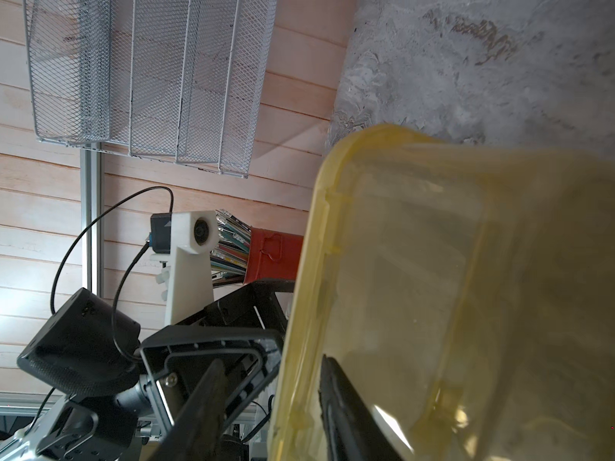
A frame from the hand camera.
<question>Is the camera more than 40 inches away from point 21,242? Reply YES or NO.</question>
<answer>NO</answer>
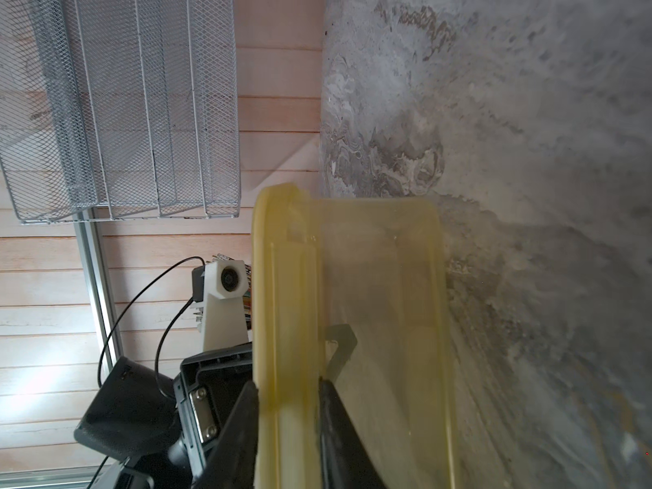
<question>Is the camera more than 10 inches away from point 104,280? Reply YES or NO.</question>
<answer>YES</answer>
